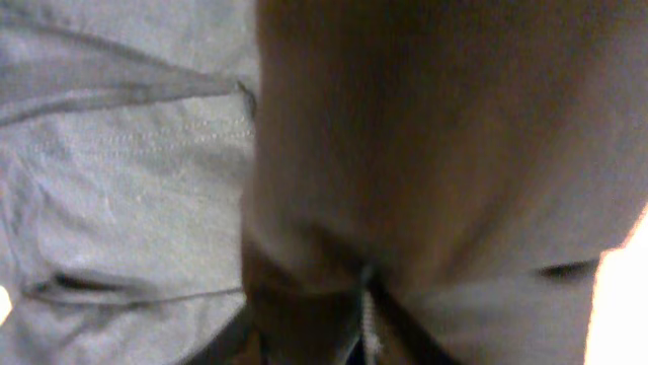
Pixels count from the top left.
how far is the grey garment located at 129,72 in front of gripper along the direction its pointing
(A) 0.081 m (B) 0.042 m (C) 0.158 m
A
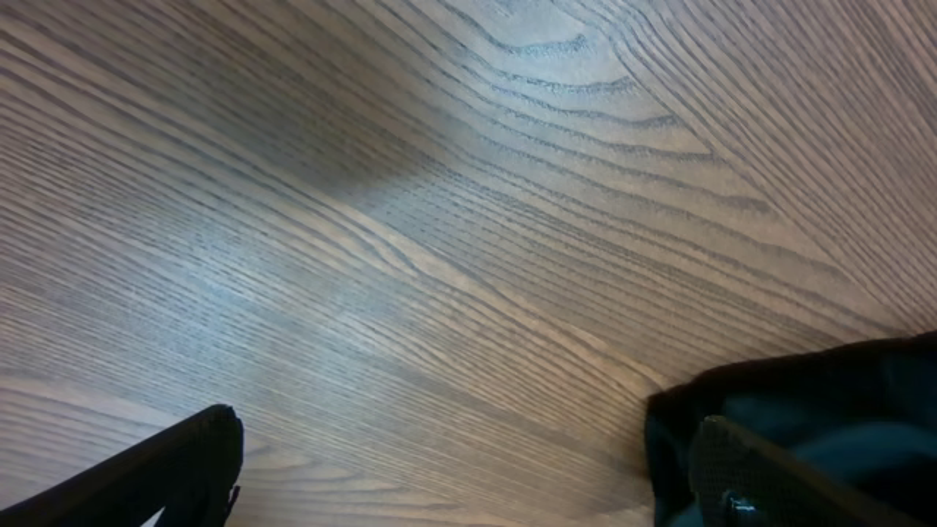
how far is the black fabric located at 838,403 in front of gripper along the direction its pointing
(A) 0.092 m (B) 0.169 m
B
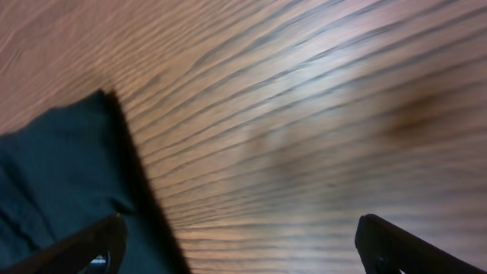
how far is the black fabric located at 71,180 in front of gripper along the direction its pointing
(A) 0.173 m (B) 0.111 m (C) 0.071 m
B
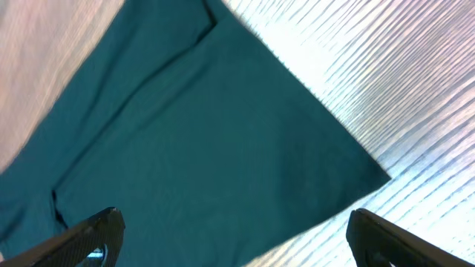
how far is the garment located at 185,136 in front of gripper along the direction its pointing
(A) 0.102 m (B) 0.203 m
B
